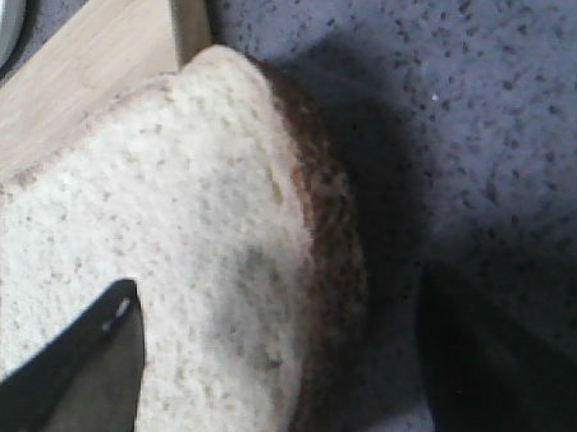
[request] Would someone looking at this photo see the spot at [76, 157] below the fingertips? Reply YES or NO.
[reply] NO
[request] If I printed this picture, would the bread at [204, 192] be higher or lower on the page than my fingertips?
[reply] higher
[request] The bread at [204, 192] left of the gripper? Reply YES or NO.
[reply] YES
